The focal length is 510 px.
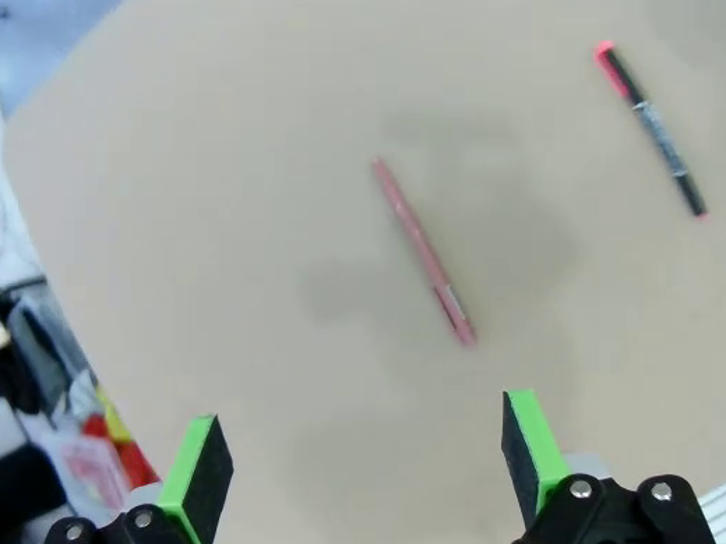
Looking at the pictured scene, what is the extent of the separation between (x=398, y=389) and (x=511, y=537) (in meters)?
0.16

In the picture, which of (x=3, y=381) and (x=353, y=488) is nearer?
(x=353, y=488)

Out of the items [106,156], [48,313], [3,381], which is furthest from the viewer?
[48,313]

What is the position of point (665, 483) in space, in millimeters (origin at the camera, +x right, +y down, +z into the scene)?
(64, 45, 88)

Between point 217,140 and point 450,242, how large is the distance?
18.8 cm

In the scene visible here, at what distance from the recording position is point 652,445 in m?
0.33

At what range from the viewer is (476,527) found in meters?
0.37

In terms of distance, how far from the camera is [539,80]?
1.015ft

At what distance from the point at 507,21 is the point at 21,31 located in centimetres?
196.7

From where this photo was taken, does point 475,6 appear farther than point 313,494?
No

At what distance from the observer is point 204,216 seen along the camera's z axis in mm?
374

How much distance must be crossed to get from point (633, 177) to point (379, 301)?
198 millimetres

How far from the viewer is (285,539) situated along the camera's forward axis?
0.41 metres

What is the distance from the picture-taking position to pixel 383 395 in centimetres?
36.7

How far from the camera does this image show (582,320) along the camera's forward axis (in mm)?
328

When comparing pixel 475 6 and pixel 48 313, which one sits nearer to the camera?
pixel 475 6

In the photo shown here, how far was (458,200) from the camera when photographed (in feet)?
1.10

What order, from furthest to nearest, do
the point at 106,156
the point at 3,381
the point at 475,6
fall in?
the point at 3,381, the point at 106,156, the point at 475,6

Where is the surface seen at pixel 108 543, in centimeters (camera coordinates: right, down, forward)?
(-5.5, 5.9, 9.0)

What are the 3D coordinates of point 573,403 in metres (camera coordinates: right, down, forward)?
(0.153, 0.096, 0.339)

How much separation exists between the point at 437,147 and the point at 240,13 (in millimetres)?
182

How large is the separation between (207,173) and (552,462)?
33.1cm

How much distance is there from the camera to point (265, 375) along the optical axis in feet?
1.26
